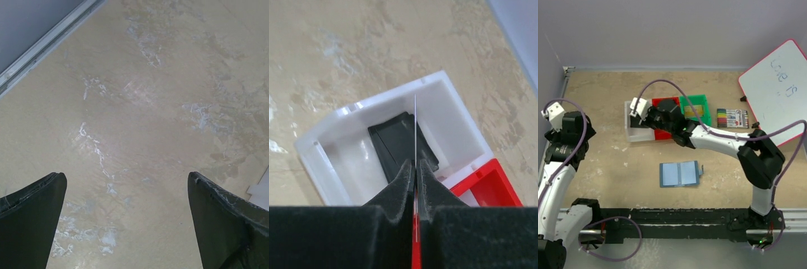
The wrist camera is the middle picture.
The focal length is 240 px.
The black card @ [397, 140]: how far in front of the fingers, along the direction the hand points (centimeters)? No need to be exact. Approx. 11 centimeters.
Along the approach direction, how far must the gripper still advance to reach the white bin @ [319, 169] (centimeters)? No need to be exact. Roughly 4 centimeters.
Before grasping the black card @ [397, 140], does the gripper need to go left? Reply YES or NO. YES.
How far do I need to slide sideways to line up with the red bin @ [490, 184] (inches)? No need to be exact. From here, 3 inches right.
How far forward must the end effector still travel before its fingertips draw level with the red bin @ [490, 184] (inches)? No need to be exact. Approx. 2 inches.
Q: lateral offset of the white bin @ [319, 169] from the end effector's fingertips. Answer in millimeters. My estimate is 96 millimeters left.
